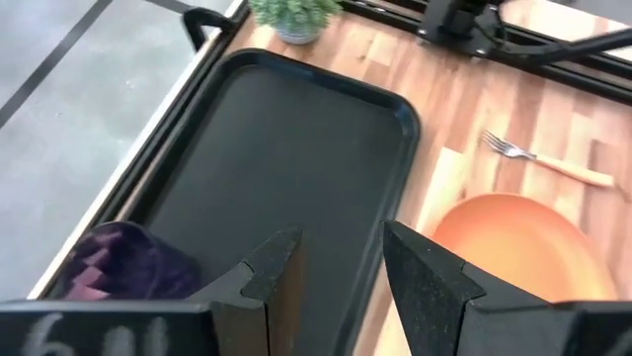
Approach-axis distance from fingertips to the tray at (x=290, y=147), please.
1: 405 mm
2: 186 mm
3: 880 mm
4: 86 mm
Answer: 1
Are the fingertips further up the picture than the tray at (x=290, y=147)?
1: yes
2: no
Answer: 2
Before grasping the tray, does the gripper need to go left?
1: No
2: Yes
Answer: 2
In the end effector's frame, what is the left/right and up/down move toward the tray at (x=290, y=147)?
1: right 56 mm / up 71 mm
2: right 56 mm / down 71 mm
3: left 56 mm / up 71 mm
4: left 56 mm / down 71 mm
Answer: 4
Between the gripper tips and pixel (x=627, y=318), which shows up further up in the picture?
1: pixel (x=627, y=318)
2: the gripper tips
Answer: 2
